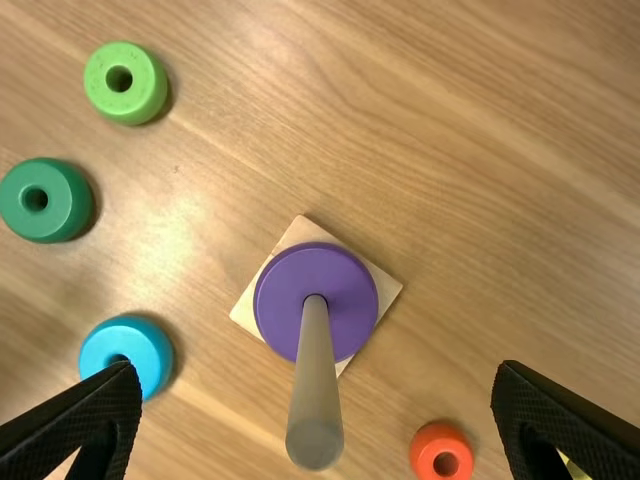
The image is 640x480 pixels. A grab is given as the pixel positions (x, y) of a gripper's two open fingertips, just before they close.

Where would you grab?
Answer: [[104, 132], [163, 44]]

